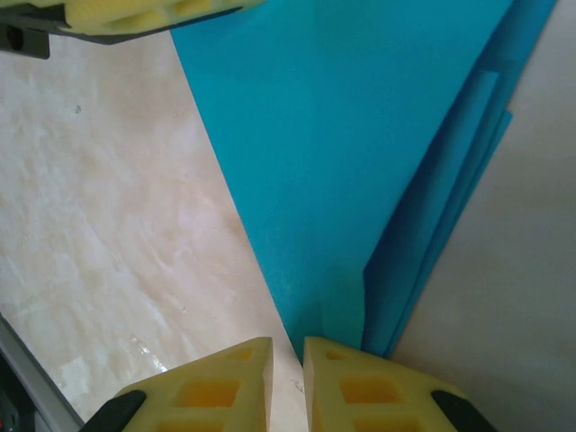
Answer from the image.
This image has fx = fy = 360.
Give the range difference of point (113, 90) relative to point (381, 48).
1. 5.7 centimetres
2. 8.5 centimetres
1
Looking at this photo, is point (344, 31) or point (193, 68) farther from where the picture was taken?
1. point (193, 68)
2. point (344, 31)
1
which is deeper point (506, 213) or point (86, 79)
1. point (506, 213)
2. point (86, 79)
2
